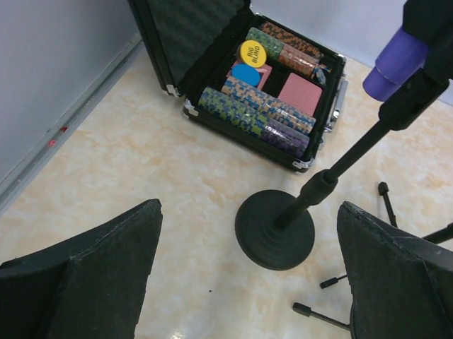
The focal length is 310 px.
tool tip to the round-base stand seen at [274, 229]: 0.255 metres
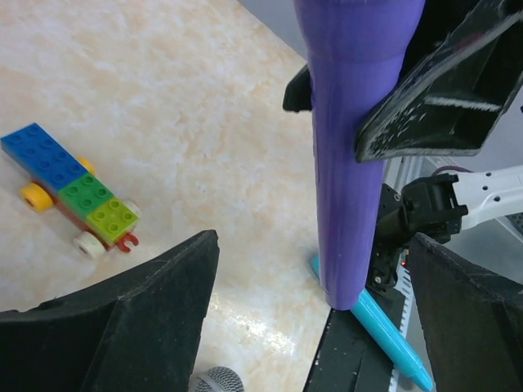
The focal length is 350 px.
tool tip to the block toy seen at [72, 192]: 0.270 metres
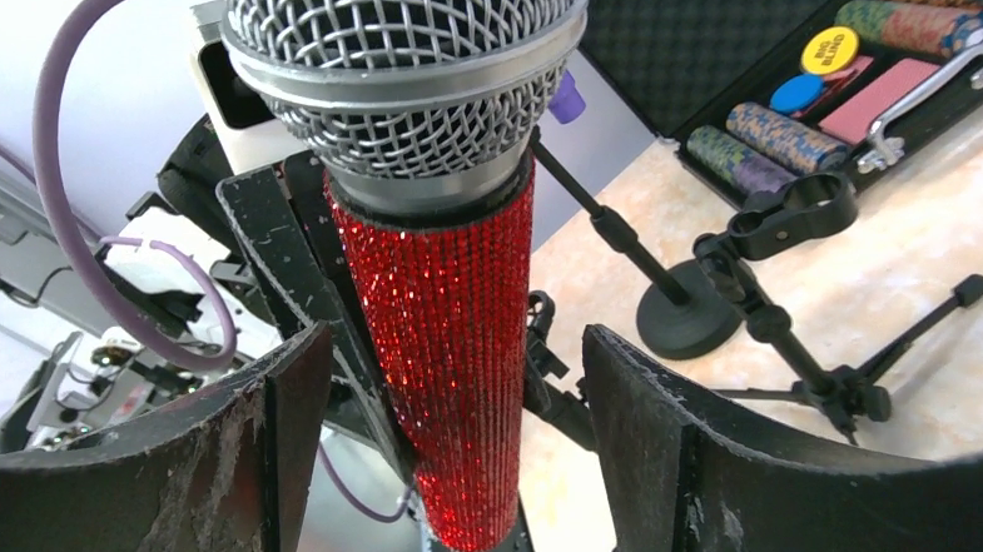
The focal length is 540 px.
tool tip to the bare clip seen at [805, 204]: 0.205 metres
